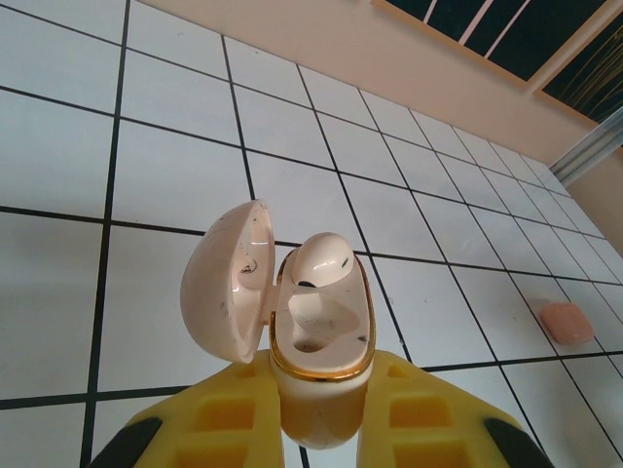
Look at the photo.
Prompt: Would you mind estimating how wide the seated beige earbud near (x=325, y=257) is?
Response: 0.6 inches.

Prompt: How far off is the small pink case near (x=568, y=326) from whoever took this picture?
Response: 15.1 inches.

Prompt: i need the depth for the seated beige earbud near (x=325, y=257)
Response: 3.5 inches.

